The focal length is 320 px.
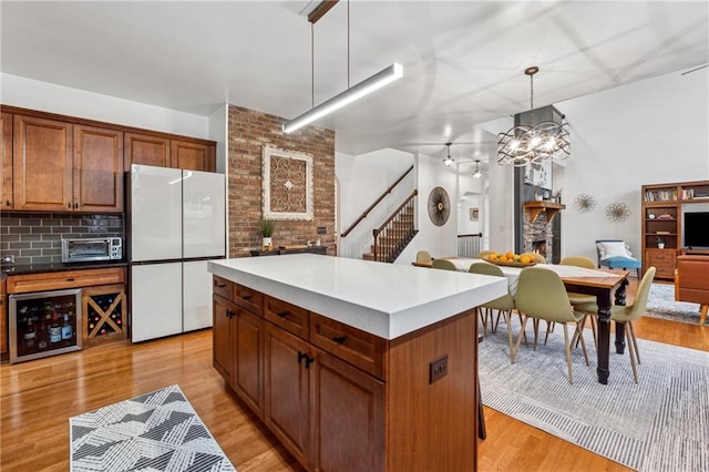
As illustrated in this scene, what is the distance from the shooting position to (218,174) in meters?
3.96

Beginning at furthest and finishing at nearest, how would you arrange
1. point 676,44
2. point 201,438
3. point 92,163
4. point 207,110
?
1. point 207,110
2. point 92,163
3. point 676,44
4. point 201,438

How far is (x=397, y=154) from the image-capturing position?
8.46 meters

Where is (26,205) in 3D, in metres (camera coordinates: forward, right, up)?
(3.15, -3.19, 0.30)

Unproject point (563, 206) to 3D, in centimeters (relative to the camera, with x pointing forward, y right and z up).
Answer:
(712, 459, 65)

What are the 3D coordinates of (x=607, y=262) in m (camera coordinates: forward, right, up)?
(7.29, 5.70, -0.59)

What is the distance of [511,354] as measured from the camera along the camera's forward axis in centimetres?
304

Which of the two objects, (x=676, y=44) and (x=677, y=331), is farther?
(x=677, y=331)

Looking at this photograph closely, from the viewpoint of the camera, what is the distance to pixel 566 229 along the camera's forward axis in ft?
29.0

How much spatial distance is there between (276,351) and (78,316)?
2.87 metres

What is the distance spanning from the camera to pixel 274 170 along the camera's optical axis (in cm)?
448

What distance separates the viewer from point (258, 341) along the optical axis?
6.31ft

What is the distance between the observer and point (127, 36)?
263 centimetres

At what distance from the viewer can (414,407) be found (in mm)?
1205

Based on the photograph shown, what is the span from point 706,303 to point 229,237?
591 centimetres

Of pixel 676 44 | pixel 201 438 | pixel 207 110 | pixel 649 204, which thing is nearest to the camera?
pixel 201 438

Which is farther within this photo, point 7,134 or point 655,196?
point 655,196

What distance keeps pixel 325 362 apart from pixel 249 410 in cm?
124

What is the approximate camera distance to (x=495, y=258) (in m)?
3.67

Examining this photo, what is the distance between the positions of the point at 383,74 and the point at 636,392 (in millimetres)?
2918

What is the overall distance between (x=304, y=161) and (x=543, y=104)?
10.8 feet

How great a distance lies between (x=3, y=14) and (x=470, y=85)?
4.02 meters

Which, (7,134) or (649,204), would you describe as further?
(649,204)
